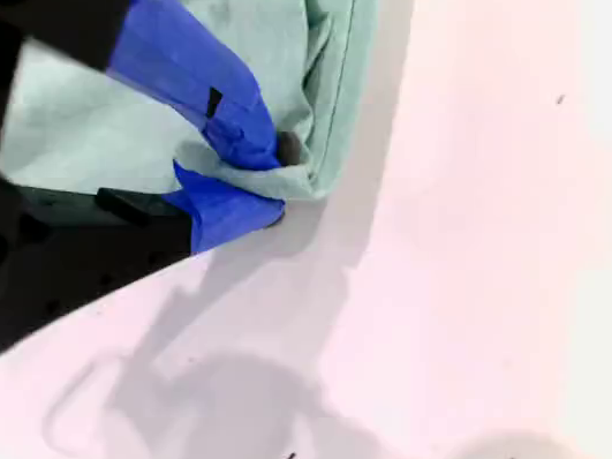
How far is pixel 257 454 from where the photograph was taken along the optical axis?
0.152 meters

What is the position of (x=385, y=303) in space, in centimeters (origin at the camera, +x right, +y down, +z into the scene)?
(2.3, 2.3, 14.1)

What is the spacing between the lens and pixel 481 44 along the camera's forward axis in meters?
0.141

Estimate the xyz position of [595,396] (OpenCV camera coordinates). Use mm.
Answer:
(66, 41, 115)

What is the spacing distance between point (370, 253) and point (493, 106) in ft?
0.189

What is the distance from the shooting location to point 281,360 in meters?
0.154

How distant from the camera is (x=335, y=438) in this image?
0.466 feet

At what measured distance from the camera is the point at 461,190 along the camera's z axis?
0.449 feet

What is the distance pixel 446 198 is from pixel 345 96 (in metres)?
0.045

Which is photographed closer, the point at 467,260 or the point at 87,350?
the point at 467,260

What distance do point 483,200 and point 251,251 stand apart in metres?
0.076

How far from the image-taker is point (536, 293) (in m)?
0.124

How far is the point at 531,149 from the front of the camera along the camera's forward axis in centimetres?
13.0

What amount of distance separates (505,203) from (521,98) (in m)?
0.033

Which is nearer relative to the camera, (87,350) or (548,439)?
(548,439)

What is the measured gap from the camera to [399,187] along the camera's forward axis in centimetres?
14.5

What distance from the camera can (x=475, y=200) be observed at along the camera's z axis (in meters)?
0.135

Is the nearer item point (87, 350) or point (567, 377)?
point (567, 377)

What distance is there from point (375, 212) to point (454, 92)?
45mm

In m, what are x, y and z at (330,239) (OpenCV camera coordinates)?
(0.008, 0.003, 0.153)

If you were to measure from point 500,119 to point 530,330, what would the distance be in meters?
0.062
